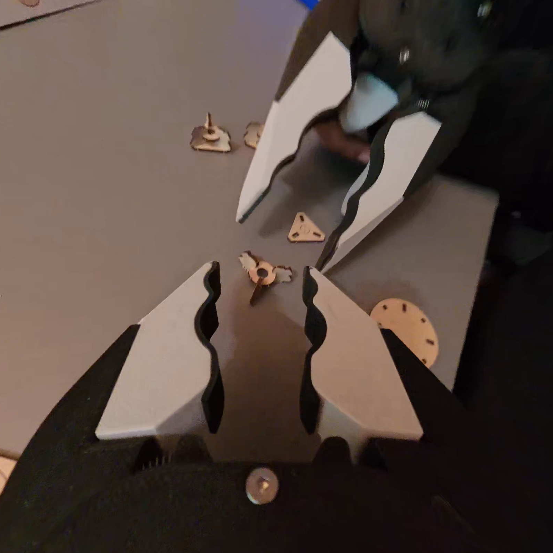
Seen from the camera, of pixel x=470, y=301 and pixel x=87, y=358 the further one is pixel x=470, y=301.
The camera is separated from pixel x=227, y=533 by 0.041 m.
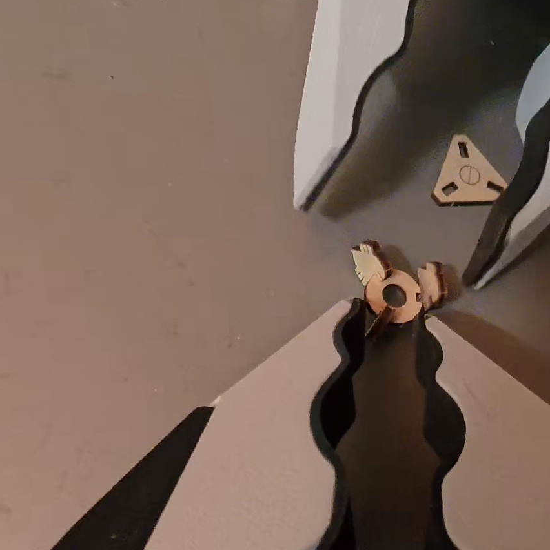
Seen from the camera, of pixel x=361, y=428 and pixel x=261, y=392 the further one is pixel x=361, y=428.
The camera is separated from pixel x=17, y=206 by 0.166 m.
